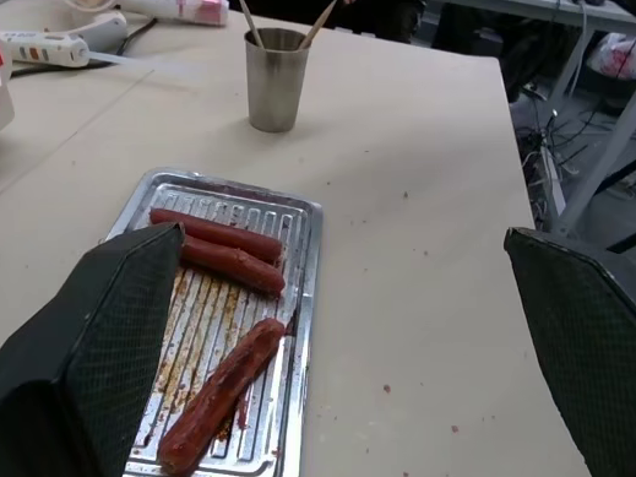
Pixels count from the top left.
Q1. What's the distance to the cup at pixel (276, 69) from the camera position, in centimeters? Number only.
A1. 41.9

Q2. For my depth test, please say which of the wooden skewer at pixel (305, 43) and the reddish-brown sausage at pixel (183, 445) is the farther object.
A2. wooden skewer

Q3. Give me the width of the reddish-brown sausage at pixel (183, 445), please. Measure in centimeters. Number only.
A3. 1.8

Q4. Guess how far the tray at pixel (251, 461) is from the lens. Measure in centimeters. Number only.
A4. 21.8

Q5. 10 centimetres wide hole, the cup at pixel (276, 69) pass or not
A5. Yep.

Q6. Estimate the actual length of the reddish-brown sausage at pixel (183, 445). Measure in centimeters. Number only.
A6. 9.0

